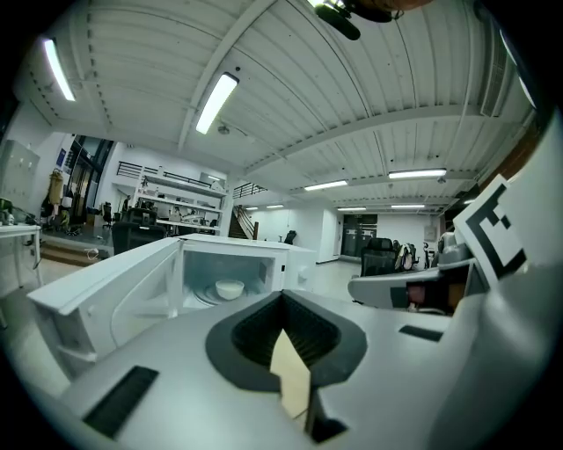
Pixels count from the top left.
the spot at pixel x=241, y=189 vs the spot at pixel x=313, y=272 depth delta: 17.9ft
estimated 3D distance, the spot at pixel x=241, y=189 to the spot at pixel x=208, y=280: 19.4ft
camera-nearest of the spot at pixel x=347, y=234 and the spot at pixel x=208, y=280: The spot at pixel x=208, y=280
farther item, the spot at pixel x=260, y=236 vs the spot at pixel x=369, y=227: The spot at pixel x=260, y=236
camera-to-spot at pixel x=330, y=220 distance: 17.3ft
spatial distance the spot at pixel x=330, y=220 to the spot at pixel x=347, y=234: 3.5ft
